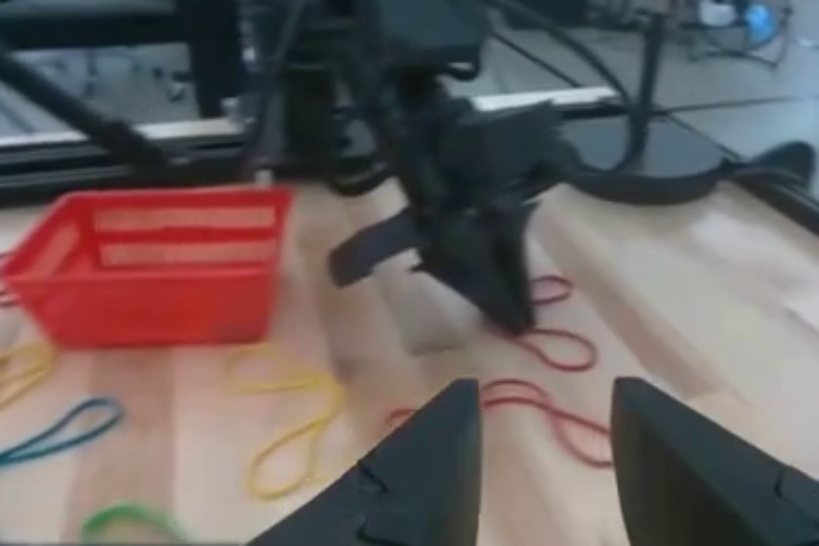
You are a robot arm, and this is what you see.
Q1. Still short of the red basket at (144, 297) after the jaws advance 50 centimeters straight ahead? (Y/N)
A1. N

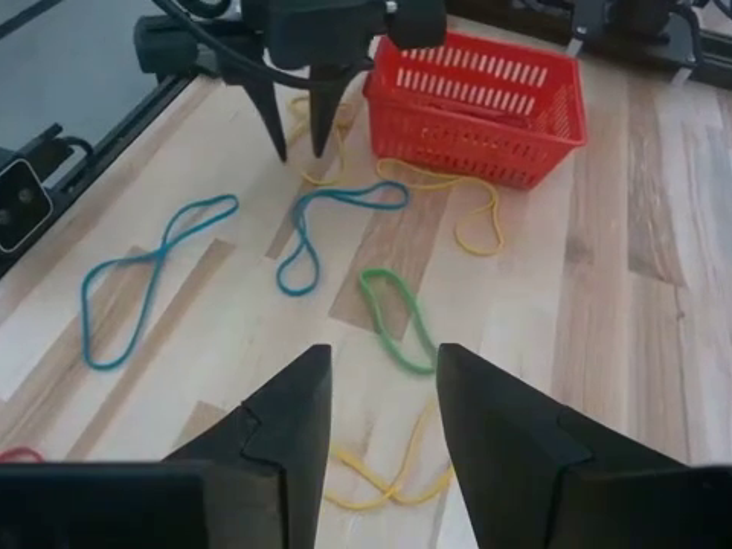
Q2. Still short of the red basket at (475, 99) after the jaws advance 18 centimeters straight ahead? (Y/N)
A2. Y

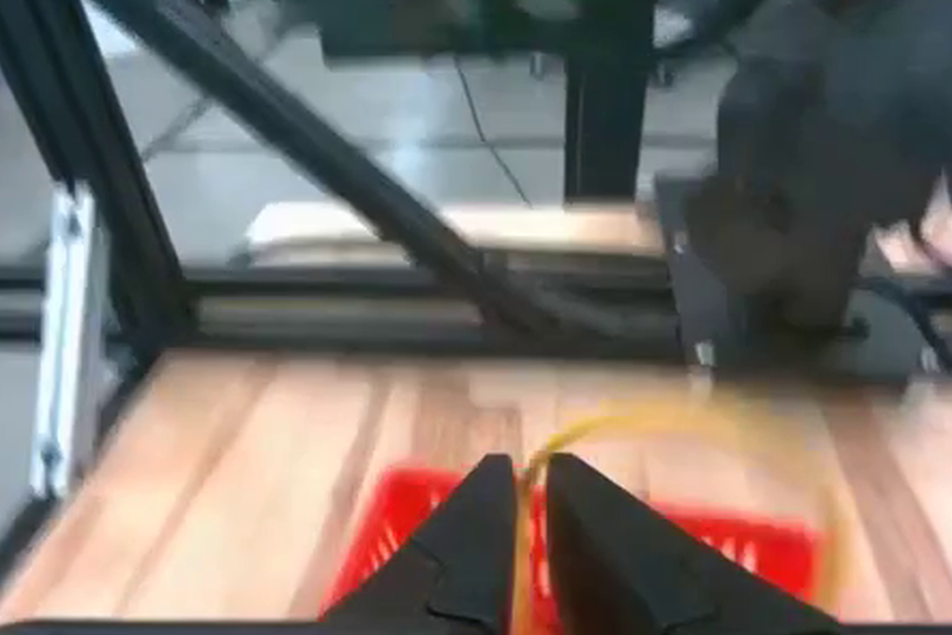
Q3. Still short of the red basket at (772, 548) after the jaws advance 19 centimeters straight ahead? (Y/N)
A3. N

